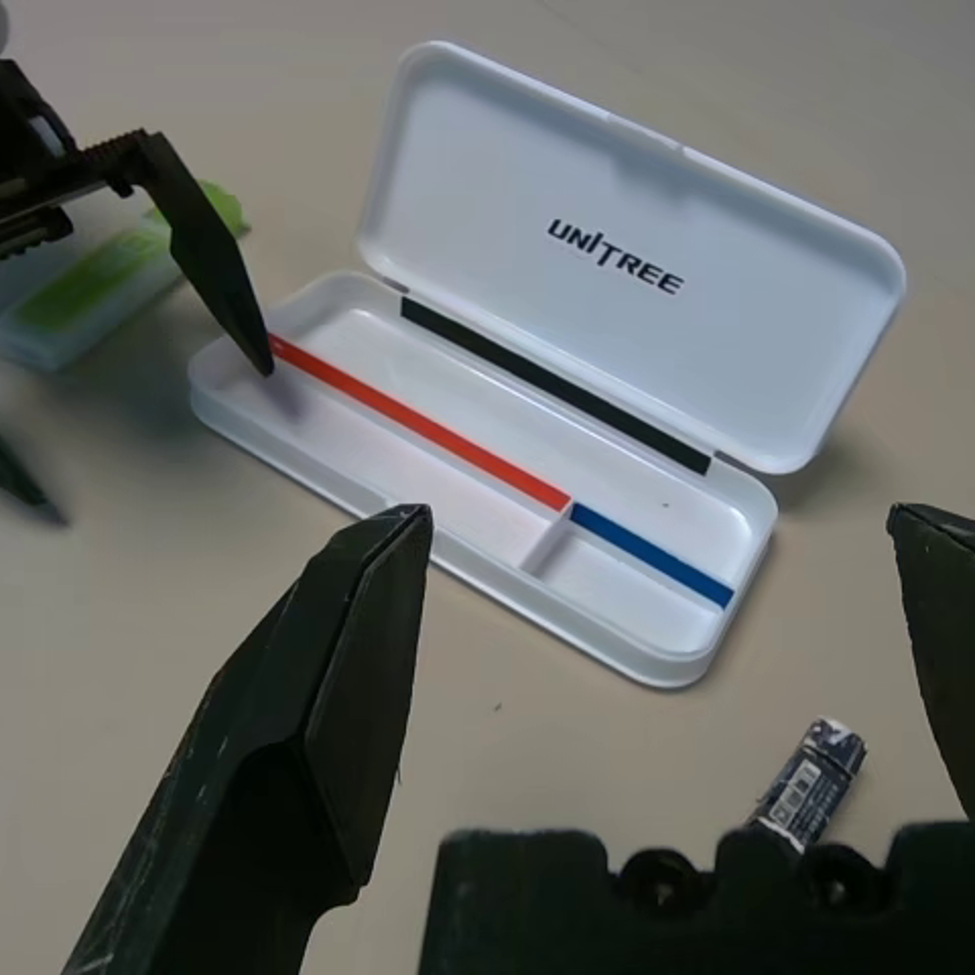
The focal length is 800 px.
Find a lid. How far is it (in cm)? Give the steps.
Location: (705, 299)
Endpoints: (380, 153), (860, 372)
Size in pixels = √((860 - 380)² + (372 - 153)²) = 528 px
True size ≈ 18.5 cm
Distance from the camera = focal length × true size / size in pixels = 800 × 18.5 / 528 = 28.0 cm
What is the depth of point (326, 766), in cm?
8.0
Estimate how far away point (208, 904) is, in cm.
6.6
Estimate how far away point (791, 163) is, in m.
0.509
